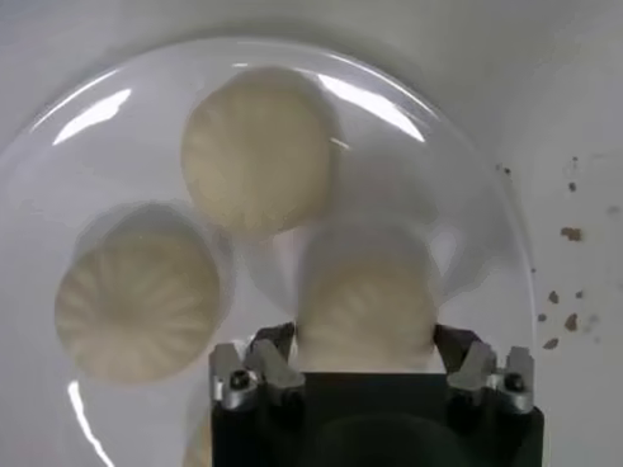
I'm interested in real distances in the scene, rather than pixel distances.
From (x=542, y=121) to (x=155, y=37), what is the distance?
0.755 ft

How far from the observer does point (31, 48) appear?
0.795 ft

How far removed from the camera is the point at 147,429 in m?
0.241

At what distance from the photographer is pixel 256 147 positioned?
0.207 metres

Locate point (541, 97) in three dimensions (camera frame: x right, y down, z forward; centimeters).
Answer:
(13.9, -8.2, 24.4)

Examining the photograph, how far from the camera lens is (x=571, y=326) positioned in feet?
0.803

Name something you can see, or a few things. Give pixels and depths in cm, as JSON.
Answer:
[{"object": "white plate", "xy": [8, 203], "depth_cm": 22.6}]

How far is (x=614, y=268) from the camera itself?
0.244m

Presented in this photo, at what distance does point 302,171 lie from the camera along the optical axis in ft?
0.699

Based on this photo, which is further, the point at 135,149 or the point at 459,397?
the point at 135,149

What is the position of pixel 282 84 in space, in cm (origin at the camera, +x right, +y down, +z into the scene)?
(-1.5, -7.9, 22.5)

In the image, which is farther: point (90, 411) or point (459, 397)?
point (90, 411)

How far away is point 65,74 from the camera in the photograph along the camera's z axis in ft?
0.796

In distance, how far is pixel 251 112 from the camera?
0.685 ft

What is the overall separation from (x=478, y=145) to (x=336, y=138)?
0.086 meters

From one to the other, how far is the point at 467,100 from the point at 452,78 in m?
0.016

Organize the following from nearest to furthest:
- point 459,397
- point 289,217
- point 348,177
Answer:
point 459,397
point 289,217
point 348,177

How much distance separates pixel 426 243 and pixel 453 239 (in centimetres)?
1.5
